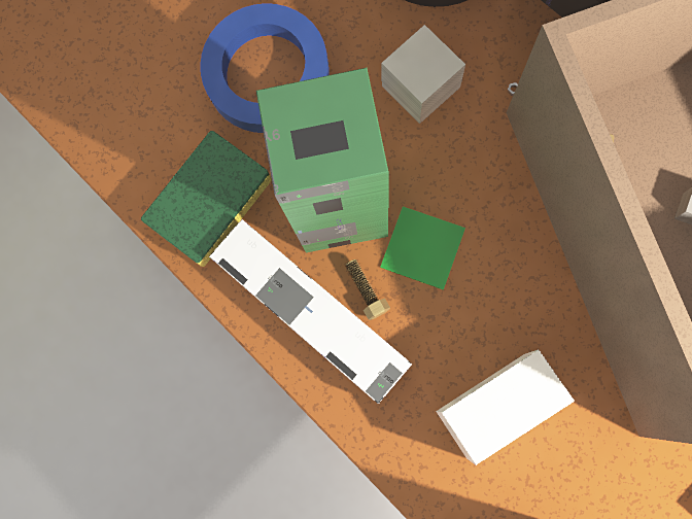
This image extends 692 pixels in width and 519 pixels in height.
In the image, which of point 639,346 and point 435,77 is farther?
point 435,77

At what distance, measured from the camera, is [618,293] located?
23.29 inches

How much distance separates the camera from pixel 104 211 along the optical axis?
155.6 cm

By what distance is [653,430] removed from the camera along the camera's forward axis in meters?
0.62

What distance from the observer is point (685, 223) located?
690 mm

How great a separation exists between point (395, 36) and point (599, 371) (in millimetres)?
349

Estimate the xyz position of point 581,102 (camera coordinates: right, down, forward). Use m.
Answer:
(0.158, -0.106, 0.541)

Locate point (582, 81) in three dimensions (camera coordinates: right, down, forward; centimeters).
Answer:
(16.0, -12.0, 54.3)

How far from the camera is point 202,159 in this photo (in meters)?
0.70

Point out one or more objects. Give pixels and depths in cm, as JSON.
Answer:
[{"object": "box", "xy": [327, 159], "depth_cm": 50.9}, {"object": "block", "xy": [422, 73], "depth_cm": 67.6}]

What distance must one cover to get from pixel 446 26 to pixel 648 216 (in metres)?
0.25

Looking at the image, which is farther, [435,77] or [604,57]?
[435,77]

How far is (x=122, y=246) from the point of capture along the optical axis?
1.54 metres

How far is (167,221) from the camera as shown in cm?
69.0

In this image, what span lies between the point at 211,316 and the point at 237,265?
0.86 meters

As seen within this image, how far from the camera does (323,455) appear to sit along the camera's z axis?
1453 mm

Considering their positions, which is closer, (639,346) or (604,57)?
(639,346)

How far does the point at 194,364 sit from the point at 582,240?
3.304ft
